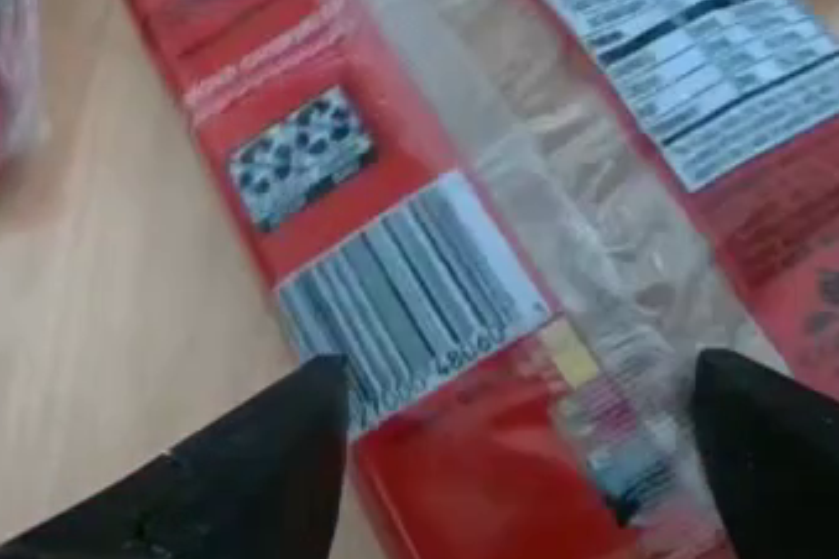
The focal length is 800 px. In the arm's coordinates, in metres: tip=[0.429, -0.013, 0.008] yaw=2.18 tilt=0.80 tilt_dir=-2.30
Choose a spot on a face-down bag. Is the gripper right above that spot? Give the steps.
Face-down bag: pixel (610, 231)
Spot straight below the gripper: (521, 387)
Error right in the image ~ 0.014 m
Error up in the image ~ 0.022 m
Image right, in the arm's axes = (cos(yaw), sin(yaw)) = (cos(2.18), sin(2.18)) = (-0.572, 0.820)
Image up, in the arm's axes = (-sin(yaw), cos(yaw)) = (-0.820, -0.572)
Move = error right * image right + error up * image up = 0.014 * (-0.572, 0.820) + 0.022 * (-0.820, -0.572) = (-0.026, -0.001) m
Goal = tip + move = (0.429, -0.013) + (-0.026, -0.001) = (0.403, -0.014) m
Distance to move = sqrt((-0.026)**2 + (-0.001)**2) = 0.026 m
Lined up (within 0.02 m)? 0.026 >= 0.02, so no
